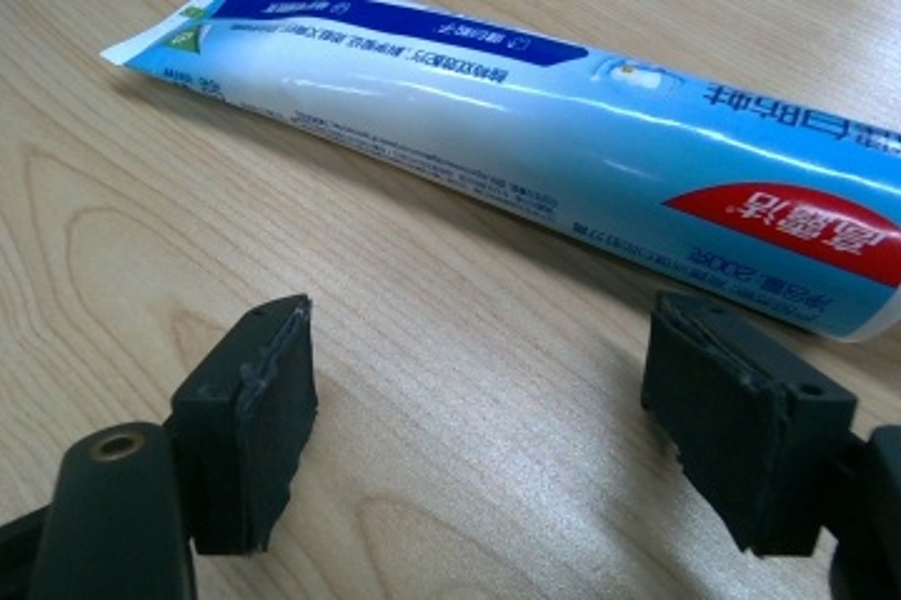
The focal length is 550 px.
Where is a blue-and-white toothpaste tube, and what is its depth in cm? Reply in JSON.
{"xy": [774, 201], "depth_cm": 9.1}
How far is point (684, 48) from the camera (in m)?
0.161
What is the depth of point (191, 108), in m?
0.151
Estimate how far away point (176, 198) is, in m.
0.135
